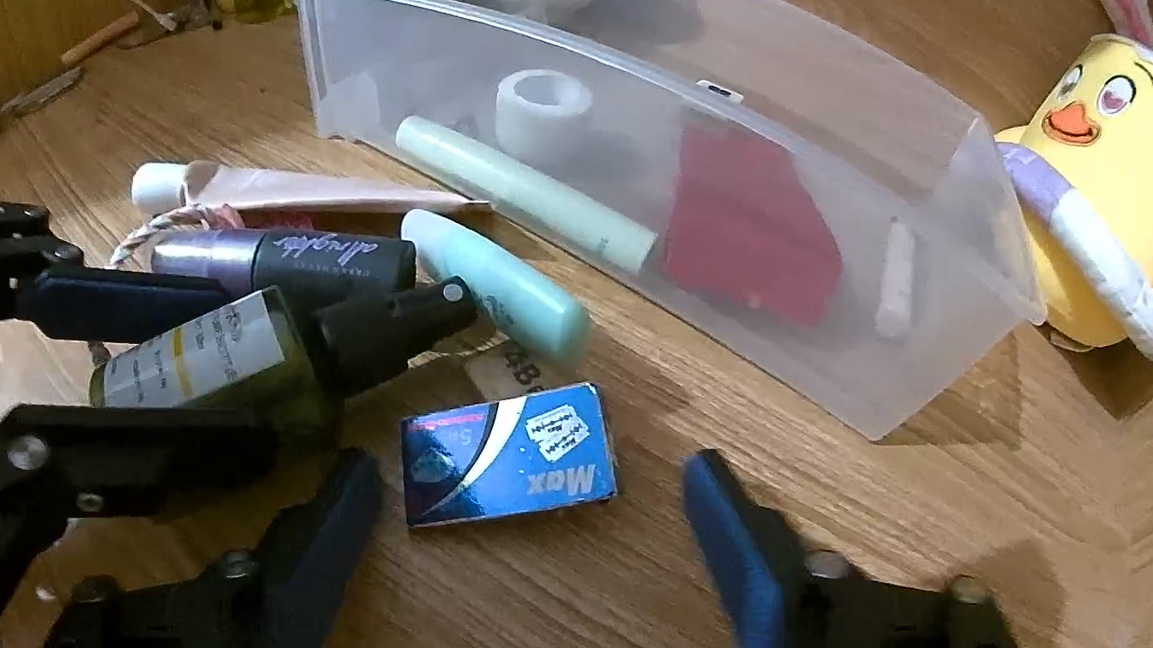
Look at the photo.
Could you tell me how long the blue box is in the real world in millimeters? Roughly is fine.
approx. 48 millimetres

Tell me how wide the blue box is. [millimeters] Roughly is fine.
approx. 27 millimetres

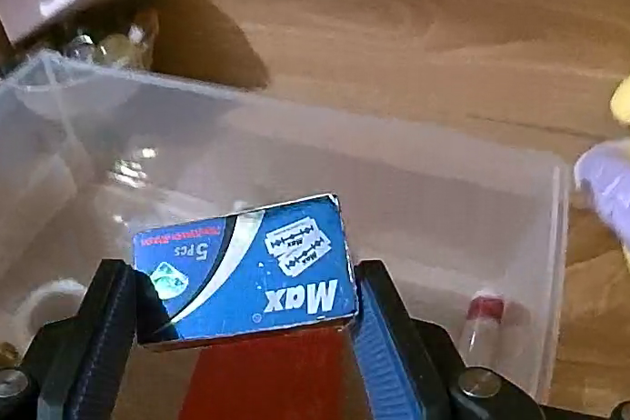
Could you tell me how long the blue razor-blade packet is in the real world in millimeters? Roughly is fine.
approx. 42 millimetres

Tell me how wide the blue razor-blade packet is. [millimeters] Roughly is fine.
approx. 27 millimetres

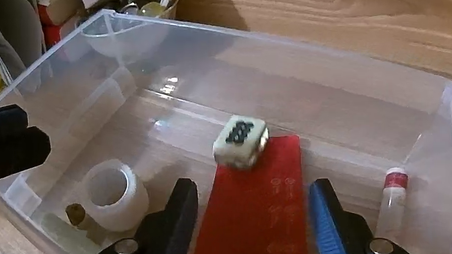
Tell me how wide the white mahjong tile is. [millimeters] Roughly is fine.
approx. 31 millimetres

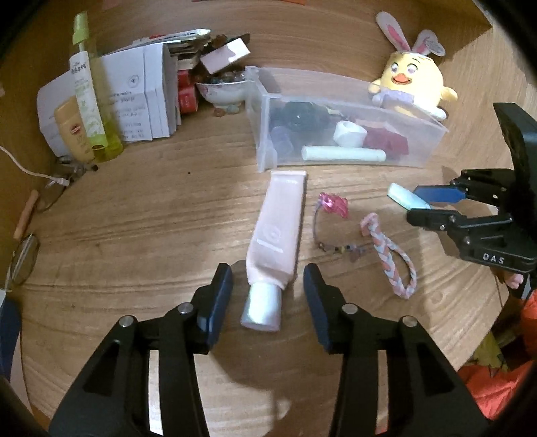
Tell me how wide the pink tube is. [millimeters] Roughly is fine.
approx. 33 millimetres

